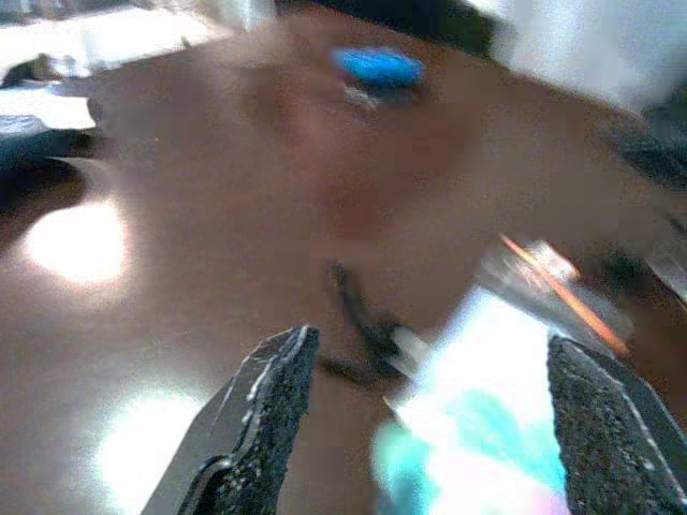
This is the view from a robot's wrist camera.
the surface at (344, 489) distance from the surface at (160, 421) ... 3 inches.
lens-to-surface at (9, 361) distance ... 8 inches.
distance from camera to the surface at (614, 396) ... 3 inches.
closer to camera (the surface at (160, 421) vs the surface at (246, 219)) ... The surface at (160, 421).
